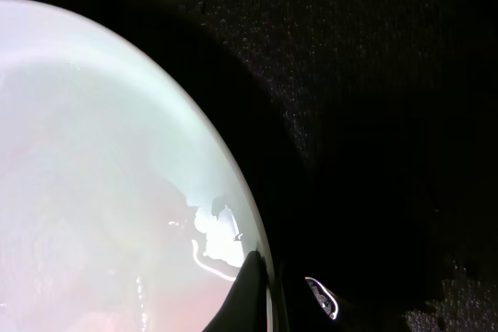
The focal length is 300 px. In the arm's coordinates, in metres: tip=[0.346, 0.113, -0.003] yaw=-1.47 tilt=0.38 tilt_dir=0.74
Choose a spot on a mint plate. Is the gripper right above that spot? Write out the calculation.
Mint plate: at (81, 184)
Where the gripper would land: (271, 255)
Offset right in the image ~ -0.080 m
Offset up in the image ~ 0.022 m
Image right, in the arm's axes = (cos(yaw), sin(yaw)) = (cos(-1.47), sin(-1.47)) = (0.101, -0.995)
Image up, in the arm's axes = (-sin(yaw), cos(yaw)) = (0.995, 0.101)
Move = offset right * image right + offset up * image up = -0.080 * (0.101, -0.995) + 0.022 * (0.995, 0.101) = (0.014, 0.082) m
Target = tip + move = (0.346, 0.113) + (0.014, 0.082) = (0.360, 0.195) m
Distance to move = sqrt(0.014**2 + 0.082**2) = 0.083 m
Lined up (within 0.02 m)? 0.083 >= 0.02, so no
